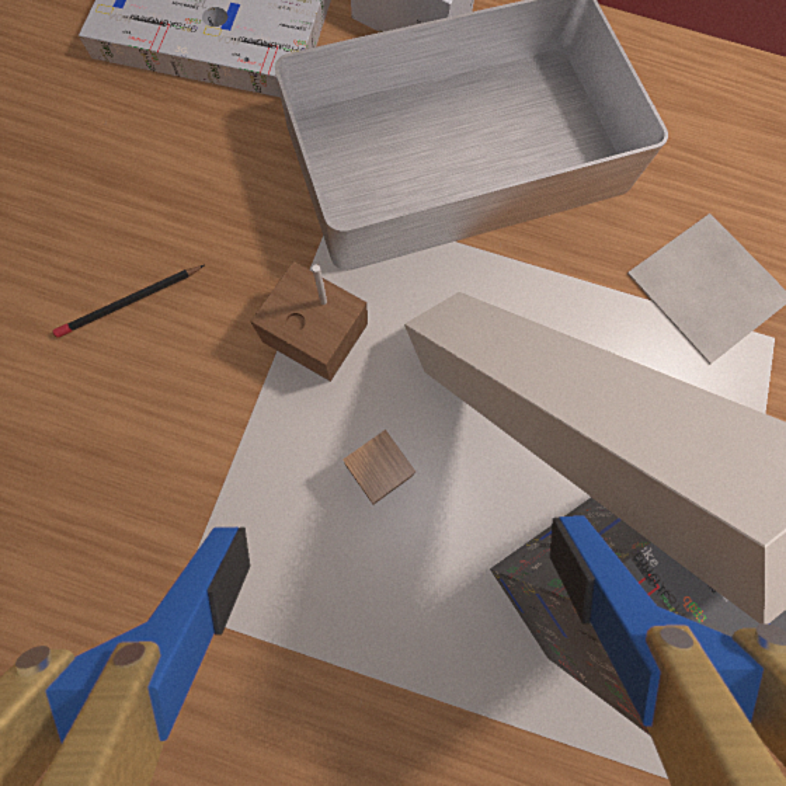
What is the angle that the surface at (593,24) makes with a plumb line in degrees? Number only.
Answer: 0
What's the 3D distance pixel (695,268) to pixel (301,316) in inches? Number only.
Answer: 12.7
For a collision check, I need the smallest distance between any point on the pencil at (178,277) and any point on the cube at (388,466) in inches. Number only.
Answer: 7.6
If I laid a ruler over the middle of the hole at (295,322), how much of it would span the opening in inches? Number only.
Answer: 0.5
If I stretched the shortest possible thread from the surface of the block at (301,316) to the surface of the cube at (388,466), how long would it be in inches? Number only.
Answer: 2.3
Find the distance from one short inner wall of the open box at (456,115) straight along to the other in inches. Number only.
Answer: 10.4
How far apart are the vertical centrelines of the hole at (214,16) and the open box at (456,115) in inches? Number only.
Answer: 9.5
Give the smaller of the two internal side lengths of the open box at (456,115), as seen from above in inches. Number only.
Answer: 6.1
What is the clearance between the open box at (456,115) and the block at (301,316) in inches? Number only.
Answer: 1.2
